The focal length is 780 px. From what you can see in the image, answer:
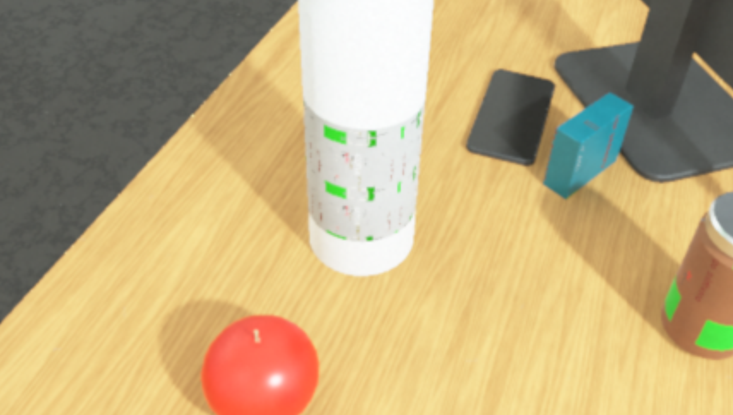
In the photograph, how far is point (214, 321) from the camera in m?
0.615

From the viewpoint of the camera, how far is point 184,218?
0.690 m

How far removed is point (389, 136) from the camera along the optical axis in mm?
547

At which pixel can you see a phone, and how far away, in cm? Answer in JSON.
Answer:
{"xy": [511, 117], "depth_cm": 78.5}

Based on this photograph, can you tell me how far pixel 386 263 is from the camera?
0.644m

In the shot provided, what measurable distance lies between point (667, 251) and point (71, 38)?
1844 mm

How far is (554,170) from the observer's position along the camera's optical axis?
0.705 meters

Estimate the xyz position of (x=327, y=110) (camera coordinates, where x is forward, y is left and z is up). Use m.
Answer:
(0.537, 0.026, 0.066)

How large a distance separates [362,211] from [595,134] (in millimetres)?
231

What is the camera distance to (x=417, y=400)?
0.566m

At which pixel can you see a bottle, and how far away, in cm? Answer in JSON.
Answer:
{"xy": [363, 81], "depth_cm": 50.9}

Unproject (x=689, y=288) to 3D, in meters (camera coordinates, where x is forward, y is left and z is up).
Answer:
(0.558, -0.239, -0.061)

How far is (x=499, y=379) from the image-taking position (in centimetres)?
57.7

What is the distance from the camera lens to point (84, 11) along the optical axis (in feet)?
7.277
